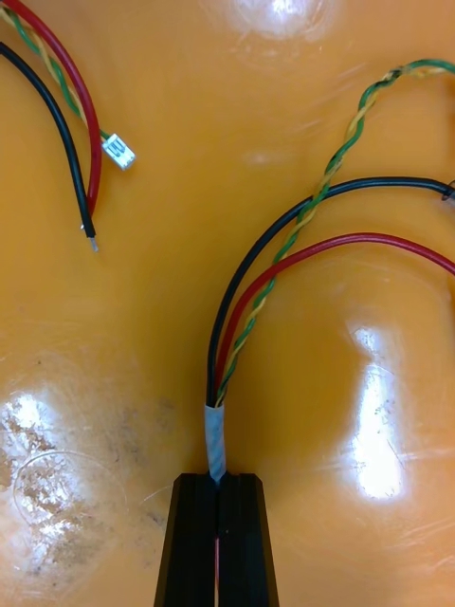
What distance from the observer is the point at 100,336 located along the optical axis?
88 millimetres

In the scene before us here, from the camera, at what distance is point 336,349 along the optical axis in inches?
3.44

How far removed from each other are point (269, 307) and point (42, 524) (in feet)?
0.297

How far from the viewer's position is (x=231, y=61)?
71 mm

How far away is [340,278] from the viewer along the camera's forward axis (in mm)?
82

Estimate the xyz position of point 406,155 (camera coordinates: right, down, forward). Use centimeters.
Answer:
(3.7, -3.0, 7.4)

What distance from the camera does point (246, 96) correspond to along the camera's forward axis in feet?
0.237

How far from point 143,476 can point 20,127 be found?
0.289 ft

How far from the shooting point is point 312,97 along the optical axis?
0.072m

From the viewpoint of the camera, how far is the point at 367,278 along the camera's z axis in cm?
8.2

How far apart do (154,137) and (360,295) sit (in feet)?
0.181

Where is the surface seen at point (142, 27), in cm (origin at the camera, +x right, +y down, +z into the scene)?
(-1.4, -5.2, 6.9)

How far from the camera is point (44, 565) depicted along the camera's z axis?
4.37 inches

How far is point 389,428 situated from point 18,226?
0.326 feet

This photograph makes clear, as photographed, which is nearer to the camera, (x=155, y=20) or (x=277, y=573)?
(x=155, y=20)

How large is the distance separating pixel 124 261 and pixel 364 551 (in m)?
0.104

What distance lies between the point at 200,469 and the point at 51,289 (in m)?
0.060

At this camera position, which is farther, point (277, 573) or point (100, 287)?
point (277, 573)

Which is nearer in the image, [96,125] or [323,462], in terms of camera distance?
[96,125]

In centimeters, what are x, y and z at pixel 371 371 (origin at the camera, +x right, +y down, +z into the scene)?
(3.6, 1.6, 8.9)

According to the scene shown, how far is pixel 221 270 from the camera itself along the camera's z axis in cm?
8.2
